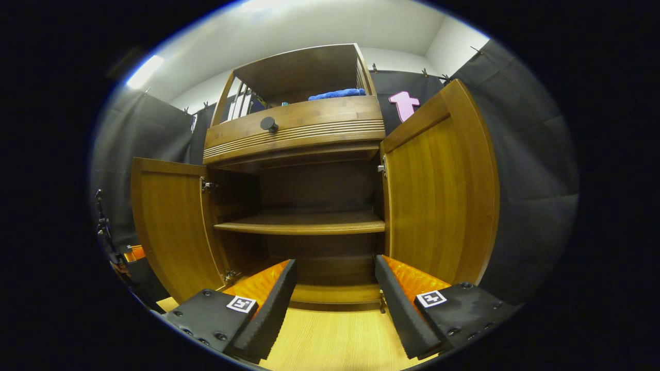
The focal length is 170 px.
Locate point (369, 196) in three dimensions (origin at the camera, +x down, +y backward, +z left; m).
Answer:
(0.034, -0.767, -0.186)

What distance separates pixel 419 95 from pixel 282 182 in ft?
3.472

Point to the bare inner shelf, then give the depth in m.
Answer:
(304, 224), 0.494 m

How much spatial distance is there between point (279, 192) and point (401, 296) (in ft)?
2.579

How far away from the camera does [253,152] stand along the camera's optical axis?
0.429m

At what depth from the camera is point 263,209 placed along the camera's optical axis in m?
0.803

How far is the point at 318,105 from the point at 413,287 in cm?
49.1

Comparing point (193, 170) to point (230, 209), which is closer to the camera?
point (193, 170)

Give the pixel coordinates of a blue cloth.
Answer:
(337, 94)

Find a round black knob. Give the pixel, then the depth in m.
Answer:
[267, 123], 0.387 m

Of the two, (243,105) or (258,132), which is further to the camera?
(243,105)

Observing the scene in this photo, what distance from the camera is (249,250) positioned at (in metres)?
0.673

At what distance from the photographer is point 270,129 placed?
41.5 centimetres

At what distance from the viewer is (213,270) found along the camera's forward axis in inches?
16.70

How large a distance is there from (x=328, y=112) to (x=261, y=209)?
643 millimetres

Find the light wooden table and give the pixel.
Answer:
(334, 339)

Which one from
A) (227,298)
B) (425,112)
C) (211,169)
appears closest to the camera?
(227,298)

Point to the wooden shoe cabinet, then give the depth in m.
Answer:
(294, 128), 0.419 m

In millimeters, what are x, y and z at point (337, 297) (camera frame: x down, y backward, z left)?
(449, -490, -25)

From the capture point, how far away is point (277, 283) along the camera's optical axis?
0.099 metres

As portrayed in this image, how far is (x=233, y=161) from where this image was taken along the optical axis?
0.452 metres

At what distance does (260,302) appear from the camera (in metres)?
0.071
